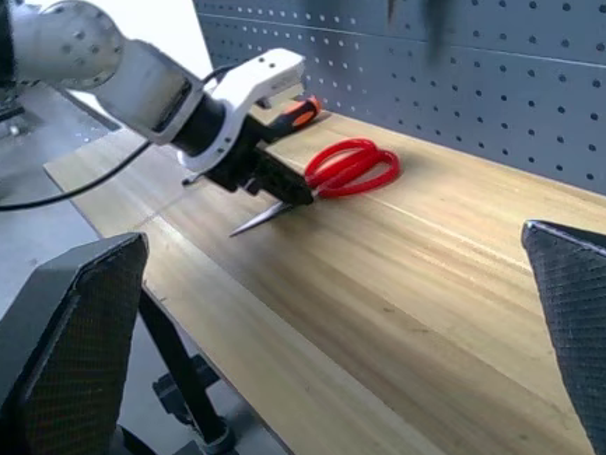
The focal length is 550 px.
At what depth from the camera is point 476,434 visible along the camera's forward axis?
0.918 ft

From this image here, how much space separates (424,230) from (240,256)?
0.493 feet

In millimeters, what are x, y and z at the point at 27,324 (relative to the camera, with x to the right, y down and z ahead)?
(-35, 12, 68)

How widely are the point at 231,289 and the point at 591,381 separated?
13.98 inches

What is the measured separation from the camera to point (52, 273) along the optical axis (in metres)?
0.078

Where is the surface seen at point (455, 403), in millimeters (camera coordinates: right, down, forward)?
(81, 94, 297)

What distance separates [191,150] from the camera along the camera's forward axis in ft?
1.423

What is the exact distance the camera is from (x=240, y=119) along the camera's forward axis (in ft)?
1.404

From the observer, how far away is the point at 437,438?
28.4 centimetres

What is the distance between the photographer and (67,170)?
0.700 meters

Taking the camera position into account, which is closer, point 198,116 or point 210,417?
point 198,116

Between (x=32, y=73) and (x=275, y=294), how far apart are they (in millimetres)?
225

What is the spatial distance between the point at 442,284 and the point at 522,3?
20.7 cm

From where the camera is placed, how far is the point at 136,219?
1.810 feet

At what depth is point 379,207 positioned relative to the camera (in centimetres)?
46.4

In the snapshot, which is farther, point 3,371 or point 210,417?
point 210,417

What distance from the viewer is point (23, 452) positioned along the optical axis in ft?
0.196

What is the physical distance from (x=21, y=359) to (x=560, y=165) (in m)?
0.443

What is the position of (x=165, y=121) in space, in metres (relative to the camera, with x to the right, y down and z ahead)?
(-0.104, -0.080, 0.410)

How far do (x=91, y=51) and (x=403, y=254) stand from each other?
0.260m

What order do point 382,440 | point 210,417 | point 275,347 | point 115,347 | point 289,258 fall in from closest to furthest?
point 115,347
point 382,440
point 275,347
point 289,258
point 210,417

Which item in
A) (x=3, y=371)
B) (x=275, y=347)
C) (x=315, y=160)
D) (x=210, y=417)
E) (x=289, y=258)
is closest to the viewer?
(x=3, y=371)

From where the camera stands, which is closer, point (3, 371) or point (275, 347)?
point (3, 371)
